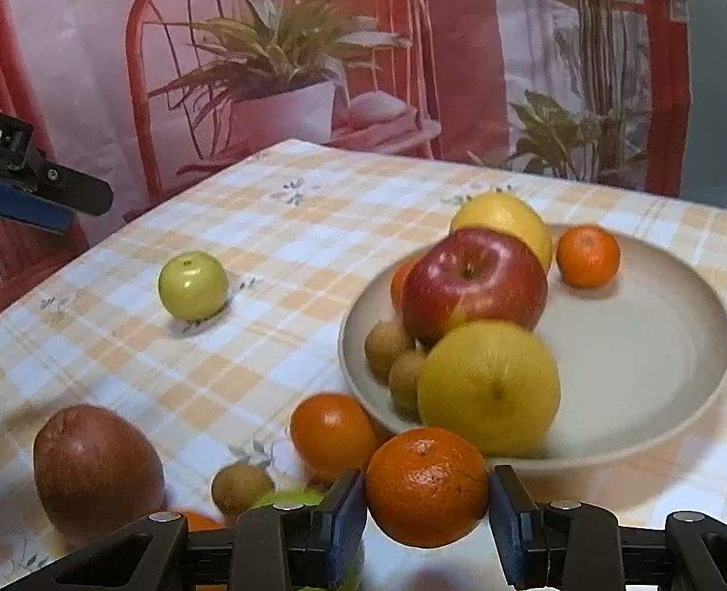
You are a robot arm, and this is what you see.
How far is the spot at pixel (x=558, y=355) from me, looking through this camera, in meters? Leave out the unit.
0.271
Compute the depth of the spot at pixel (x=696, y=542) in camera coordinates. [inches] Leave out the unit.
2.8
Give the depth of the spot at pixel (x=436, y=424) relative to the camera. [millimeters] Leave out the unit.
206
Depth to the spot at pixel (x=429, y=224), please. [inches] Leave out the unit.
17.0
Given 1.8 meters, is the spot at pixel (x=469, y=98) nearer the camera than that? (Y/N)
Y.
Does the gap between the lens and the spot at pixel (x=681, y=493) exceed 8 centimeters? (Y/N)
Y.
